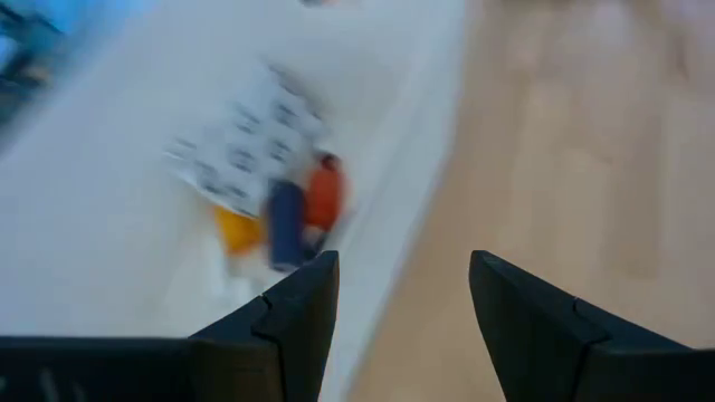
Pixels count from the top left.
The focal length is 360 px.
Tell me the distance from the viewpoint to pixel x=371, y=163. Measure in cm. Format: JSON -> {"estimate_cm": 44.5}
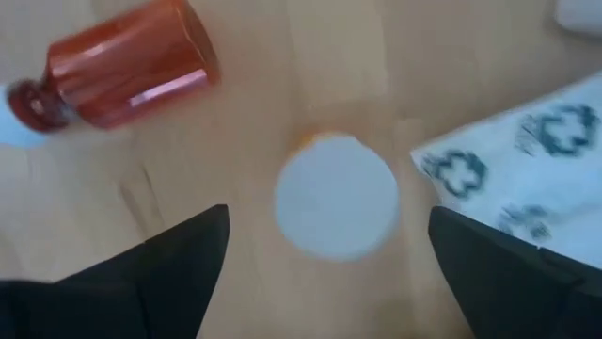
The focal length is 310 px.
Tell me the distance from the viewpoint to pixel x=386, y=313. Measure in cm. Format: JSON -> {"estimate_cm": 18.8}
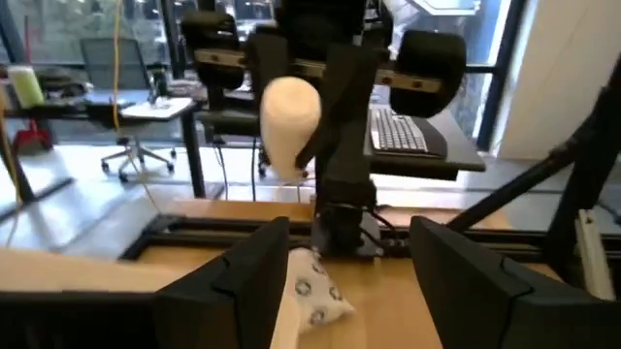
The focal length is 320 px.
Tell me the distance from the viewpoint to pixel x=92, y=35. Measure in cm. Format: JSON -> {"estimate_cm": 276.4}
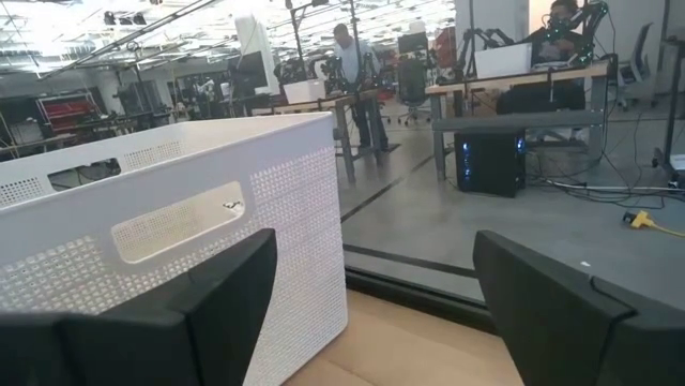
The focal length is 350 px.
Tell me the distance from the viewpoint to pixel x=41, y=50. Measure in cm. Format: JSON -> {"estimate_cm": 392.2}
